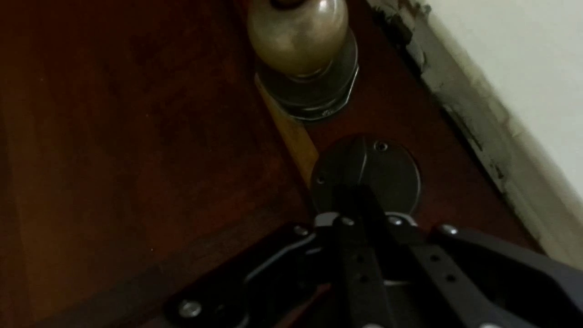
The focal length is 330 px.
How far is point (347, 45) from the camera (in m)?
0.204
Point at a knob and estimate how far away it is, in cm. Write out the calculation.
Pixel: (296, 28)
Edge pixels: (249, 38), (344, 38)
Size in the image = 344 - 249 = 95 px
Physical size: about 5.0 cm
Distance from the camera = focal length * physical size / size in the image = 330 * 5.0 / 95 = 17.4 cm
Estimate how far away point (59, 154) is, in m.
0.285
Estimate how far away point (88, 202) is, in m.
0.265
